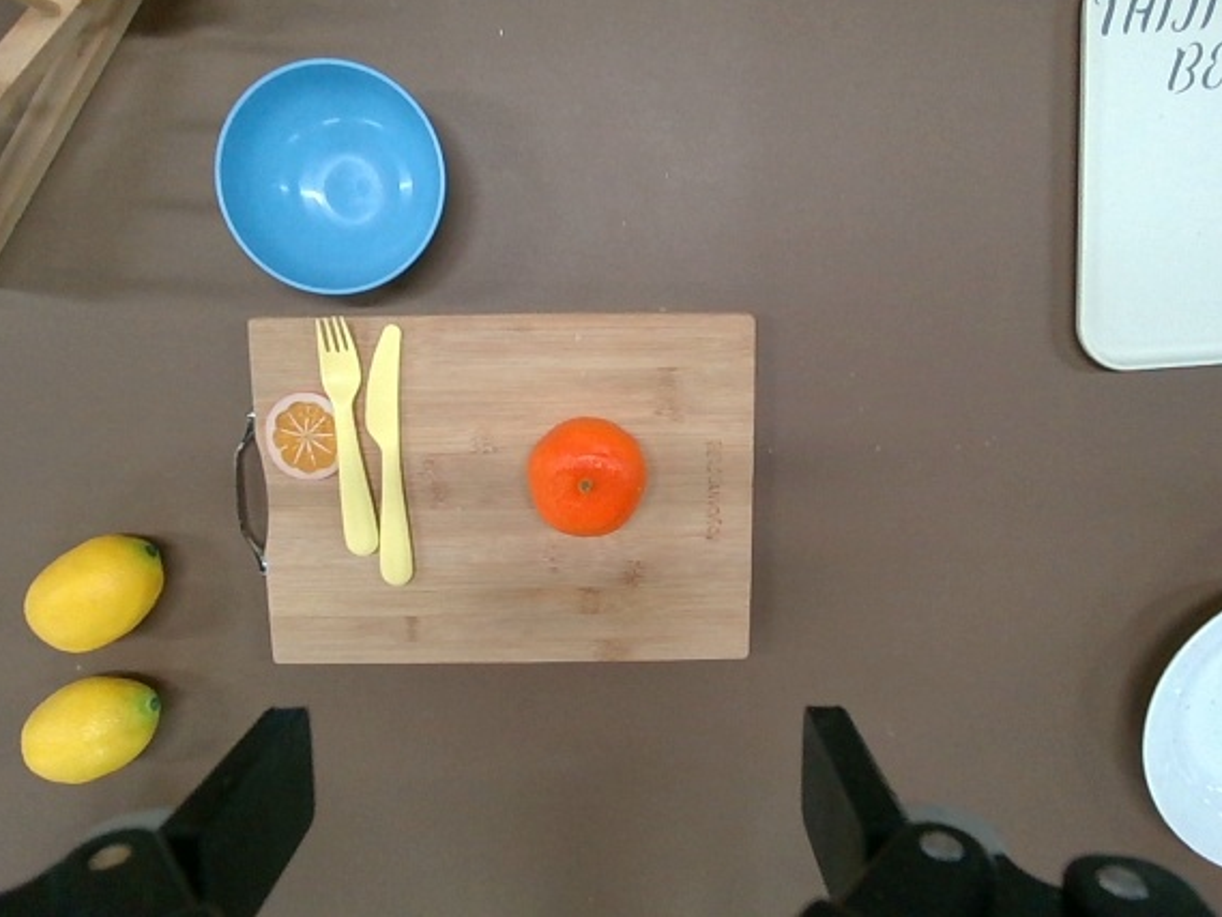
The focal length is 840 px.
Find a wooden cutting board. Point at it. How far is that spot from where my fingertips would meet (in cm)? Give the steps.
Where the fingertips would meet: at (560, 725), depth ≈ 16.4 cm
Wooden cutting board: at (507, 589), depth ≈ 56.7 cm
Ahead = object depth − fingertip depth = 56.7 − 16.4 = 40.3 cm
Right of the fingertips ≈ -6.1 cm
Down from the fingertips ≈ 5.9 cm
Distance = √(ahead² + right² + down²) = √(40.3² + (-6.1)² + 5.9²) = 41.2 cm
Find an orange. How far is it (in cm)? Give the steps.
Location: (589, 471)
Edge pixels: (588, 417), (588, 535)
Size in pixels = 535 − 417 = 118 px
Real size ≈ 7.3 cm
Depth = focal length × real size ÷ size in pixels = 840 × 7.3 ÷ 118 = 52.0 cm
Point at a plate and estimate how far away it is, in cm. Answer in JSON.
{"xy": [1218, 724], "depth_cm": 59.5}
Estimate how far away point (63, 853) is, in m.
0.604
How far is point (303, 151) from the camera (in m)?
0.519
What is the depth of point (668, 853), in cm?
61.0
